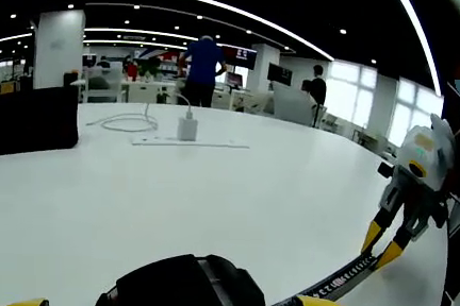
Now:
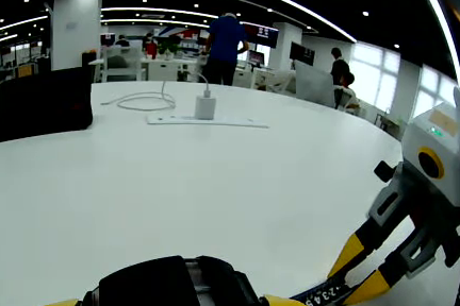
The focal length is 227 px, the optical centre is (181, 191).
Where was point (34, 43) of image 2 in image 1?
[17, 60]
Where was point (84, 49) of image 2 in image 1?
[66, 69]
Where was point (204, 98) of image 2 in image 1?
[187, 119]
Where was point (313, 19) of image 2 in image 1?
[291, 40]
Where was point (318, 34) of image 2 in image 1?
[296, 54]
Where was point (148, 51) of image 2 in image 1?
[128, 73]
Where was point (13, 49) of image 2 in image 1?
out of view
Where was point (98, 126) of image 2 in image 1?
[84, 146]
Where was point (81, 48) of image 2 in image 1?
[63, 68]
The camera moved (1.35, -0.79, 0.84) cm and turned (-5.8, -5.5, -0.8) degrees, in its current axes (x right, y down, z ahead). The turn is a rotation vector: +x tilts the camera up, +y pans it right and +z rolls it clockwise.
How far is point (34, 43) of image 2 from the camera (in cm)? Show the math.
Match in image 1: (17, 60)
Lens distortion: too large to triangulate
Depth by eye ≈ 398.7 cm
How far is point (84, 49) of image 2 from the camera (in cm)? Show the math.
Match in image 1: (66, 69)
Lens distortion: too large to triangulate
Depth by eye ≈ 419.3 cm
